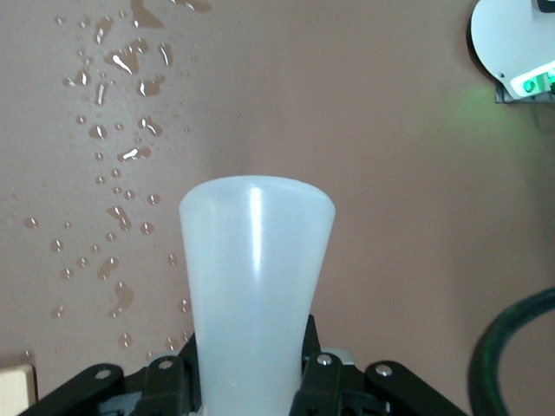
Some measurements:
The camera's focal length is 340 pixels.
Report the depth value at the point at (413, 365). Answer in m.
0.425 m.
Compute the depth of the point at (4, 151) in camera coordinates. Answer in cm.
31.8 cm.
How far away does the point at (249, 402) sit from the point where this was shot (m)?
0.109 m.
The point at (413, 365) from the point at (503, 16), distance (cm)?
47.8 cm.
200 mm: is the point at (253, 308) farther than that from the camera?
No.
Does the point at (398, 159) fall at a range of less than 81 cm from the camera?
Yes.
